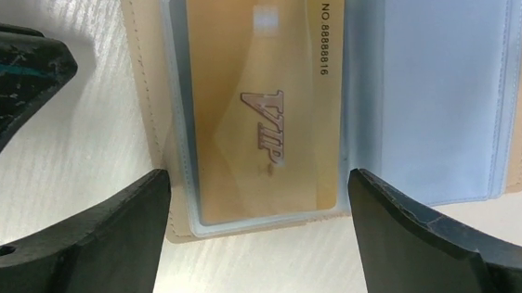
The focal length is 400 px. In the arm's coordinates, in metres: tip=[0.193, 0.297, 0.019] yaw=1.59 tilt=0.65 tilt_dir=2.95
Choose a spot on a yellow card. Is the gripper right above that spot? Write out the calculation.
Yellow card: at (266, 30)
Going straight down, the gripper lands at: (257, 174)
Error right in the picture ≈ 0.003 m
Error up in the picture ≈ 0.053 m
Picture right, in the arm's axes = (cos(yaw), sin(yaw)) = (cos(1.59), sin(1.59)) = (-0.019, 1.000)
Picture up, in the arm's axes = (-sin(yaw), cos(yaw)) = (-1.000, -0.019)
Move = error right · picture right + error up · picture up = 0.003 · (-0.019, 1.000) + 0.053 · (-1.000, -0.019) = (-0.053, 0.002) m
New position = tip + move = (0.193, 0.297) + (-0.053, 0.002) = (0.140, 0.299) m
Distance to move = √((-0.053)² + 0.002²) = 0.053 m
Lined up (within 0.02 m)? 0.053 ≥ 0.02, so no
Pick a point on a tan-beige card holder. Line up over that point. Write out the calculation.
Tan-beige card holder: at (263, 125)
Going straight down, the gripper lands at: (257, 174)
Error right in the picture ≈ 0.002 m
Error up in the picture ≈ 0.019 m
Picture right, in the arm's axes = (cos(yaw), sin(yaw)) = (cos(1.59), sin(1.59)) = (-0.019, 1.000)
Picture up, in the arm's axes = (-sin(yaw), cos(yaw)) = (-1.000, -0.019)
Move = error right · picture right + error up · picture up = 0.002 · (-0.019, 1.000) + 0.019 · (-1.000, -0.019) = (-0.019, 0.002) m
New position = tip + move = (0.193, 0.297) + (-0.019, 0.002) = (0.174, 0.299) m
Distance to move = √((-0.019)² + 0.002²) = 0.019 m
Already lined up (within 0.02 m)? 0.019 < 0.02, so yes
